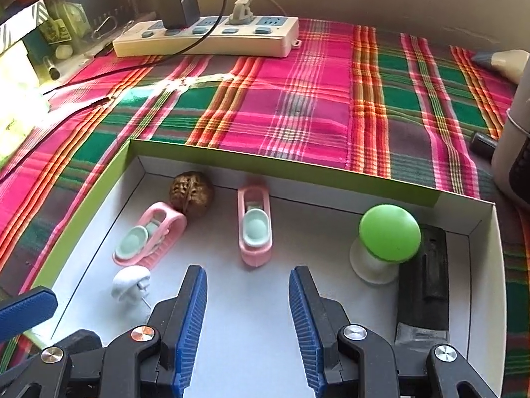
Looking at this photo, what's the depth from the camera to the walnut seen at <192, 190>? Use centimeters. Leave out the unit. 18.1
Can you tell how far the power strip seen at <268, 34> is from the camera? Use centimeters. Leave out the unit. 30.7
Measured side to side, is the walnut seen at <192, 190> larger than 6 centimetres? No.
